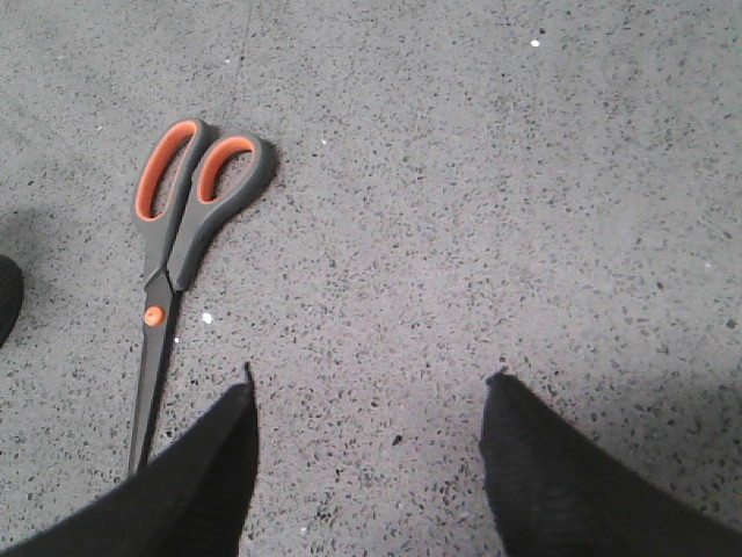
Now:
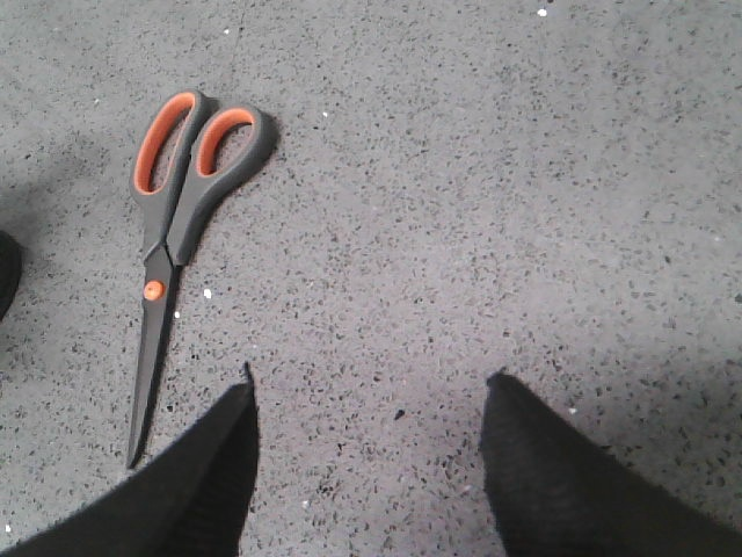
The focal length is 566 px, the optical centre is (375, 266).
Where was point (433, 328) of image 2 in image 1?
[429, 354]
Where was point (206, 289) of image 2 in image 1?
[206, 314]
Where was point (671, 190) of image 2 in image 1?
[663, 217]
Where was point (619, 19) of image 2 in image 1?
[610, 49]
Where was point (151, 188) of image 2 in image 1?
[152, 214]
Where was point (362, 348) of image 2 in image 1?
[360, 373]
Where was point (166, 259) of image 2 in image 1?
[166, 284]
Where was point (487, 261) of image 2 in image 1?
[483, 287]
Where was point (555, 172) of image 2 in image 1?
[549, 199]
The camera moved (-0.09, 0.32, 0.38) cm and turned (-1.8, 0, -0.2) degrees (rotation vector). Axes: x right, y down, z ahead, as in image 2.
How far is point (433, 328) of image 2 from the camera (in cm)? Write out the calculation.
Match in image 1: (429, 354)
Lens distortion: small
Without the rotation = (429, 354) rotated by (1.8, 0, 0.2) degrees = (428, 336)
Disparity in y = 336 - 328 = 8 px, too small to triangulate
Estimated depth ≈ 23.4 cm
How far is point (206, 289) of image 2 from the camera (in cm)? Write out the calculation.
Match in image 1: (206, 314)
Lens distortion: small
Without the rotation = (206, 314) rotated by (1.8, 0, 0.2) degrees = (206, 296)
Disparity in y = 296 - 289 = 7 px, too small to triangulate
Estimated depth ≈ 27.6 cm
